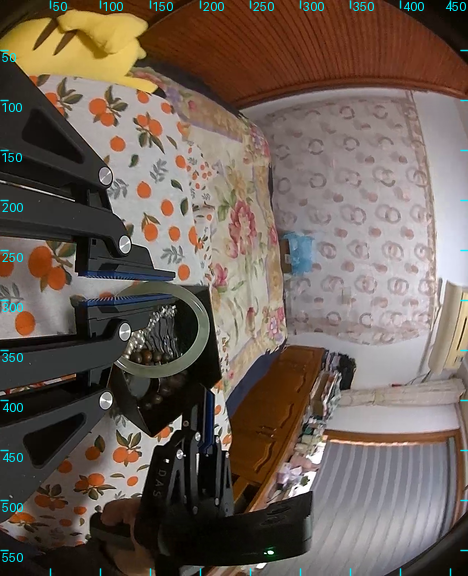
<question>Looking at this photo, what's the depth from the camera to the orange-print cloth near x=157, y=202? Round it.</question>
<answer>About 25 centimeters.</answer>
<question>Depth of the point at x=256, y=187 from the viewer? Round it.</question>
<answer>Looks like 114 centimeters.</answer>
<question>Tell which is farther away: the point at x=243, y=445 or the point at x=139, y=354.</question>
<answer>The point at x=243, y=445 lies farther out.</answer>
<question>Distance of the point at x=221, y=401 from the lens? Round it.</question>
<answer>It's roughly 37 centimeters from the lens.</answer>
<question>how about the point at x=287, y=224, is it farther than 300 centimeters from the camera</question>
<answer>no</answer>
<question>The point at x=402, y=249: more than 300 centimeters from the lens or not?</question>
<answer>no</answer>
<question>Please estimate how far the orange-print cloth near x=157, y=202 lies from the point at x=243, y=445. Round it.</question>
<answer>About 150 centimeters apart.</answer>
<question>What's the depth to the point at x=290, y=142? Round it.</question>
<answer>The camera is 162 centimeters from the point at x=290, y=142.</answer>
